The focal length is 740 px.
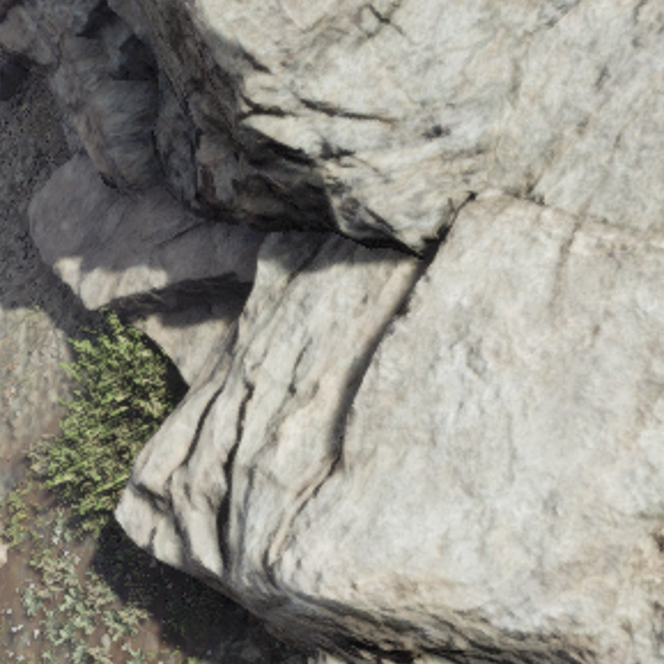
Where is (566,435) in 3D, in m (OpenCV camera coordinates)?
(1.27, 0.58, 4.01)

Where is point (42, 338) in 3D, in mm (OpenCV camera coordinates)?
(-3863, 131, 9666)

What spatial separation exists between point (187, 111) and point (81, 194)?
8.84 feet

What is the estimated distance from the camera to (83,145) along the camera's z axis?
883cm

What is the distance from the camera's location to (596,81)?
4.78m

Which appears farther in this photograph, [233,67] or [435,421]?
[233,67]

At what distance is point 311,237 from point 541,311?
7.19ft

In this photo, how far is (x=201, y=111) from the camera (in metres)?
6.41

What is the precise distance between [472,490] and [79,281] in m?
5.99

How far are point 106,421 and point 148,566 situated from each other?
1.68 meters

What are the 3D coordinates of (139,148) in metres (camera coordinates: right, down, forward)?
(-2.10, -1.94, 8.08)

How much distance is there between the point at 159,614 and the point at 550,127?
5.54 m

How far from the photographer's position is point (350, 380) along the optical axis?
500 cm

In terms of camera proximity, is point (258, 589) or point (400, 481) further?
point (258, 589)

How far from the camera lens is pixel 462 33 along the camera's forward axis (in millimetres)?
4978

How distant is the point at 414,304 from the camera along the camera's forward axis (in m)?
4.67

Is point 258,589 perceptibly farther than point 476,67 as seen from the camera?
No

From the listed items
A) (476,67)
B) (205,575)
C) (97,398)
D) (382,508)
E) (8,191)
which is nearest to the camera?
(382,508)

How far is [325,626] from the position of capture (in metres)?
4.52

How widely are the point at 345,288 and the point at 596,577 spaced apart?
8.43ft

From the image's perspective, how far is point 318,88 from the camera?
5039mm

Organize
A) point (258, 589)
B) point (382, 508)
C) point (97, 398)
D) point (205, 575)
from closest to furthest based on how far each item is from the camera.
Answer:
point (382, 508) < point (258, 589) < point (205, 575) < point (97, 398)

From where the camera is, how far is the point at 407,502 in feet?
13.7
